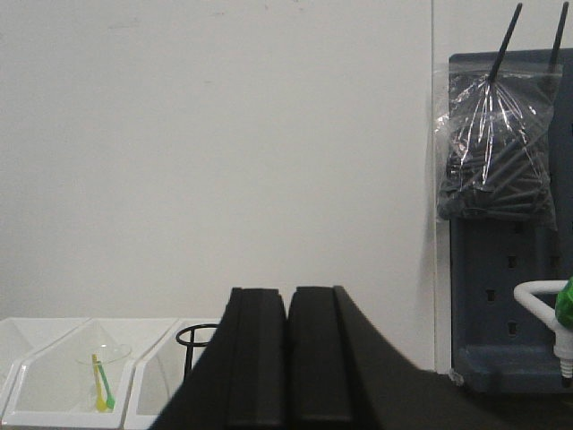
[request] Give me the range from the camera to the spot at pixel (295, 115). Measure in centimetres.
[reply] 78.9 cm
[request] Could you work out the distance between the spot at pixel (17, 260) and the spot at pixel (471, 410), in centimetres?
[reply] 95.8 cm
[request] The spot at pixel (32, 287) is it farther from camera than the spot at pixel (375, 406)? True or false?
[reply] true
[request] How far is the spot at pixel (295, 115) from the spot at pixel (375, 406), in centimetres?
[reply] 74.5 cm
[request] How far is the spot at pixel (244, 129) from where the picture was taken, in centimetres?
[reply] 79.9 cm
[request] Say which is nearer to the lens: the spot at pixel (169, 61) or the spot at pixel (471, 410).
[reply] the spot at pixel (471, 410)
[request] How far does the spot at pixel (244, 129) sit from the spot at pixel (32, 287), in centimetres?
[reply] 50.8 cm
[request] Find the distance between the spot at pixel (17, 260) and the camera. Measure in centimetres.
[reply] 85.3 cm
